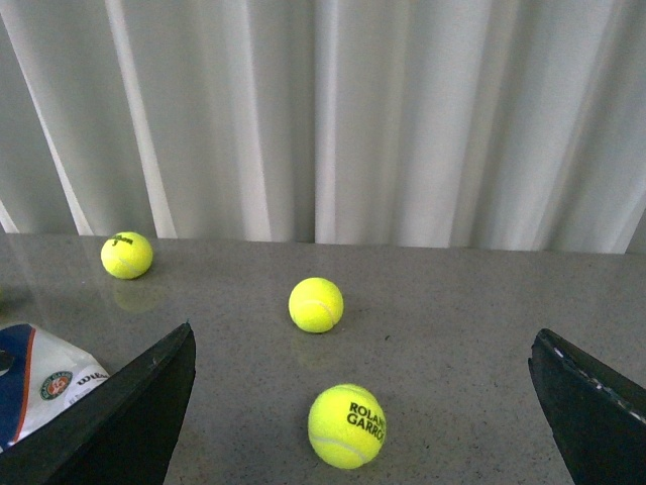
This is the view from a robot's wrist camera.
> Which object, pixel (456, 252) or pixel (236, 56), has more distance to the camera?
pixel (456, 252)
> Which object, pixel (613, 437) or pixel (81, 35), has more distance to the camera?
pixel (81, 35)
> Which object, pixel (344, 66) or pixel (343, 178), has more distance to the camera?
pixel (343, 178)
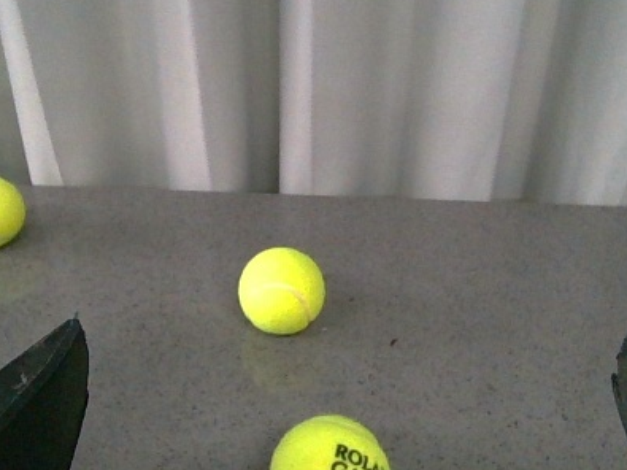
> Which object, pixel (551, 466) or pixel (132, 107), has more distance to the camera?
pixel (132, 107)
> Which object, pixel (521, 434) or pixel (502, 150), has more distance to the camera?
pixel (502, 150)
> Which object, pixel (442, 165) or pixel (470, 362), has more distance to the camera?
pixel (442, 165)
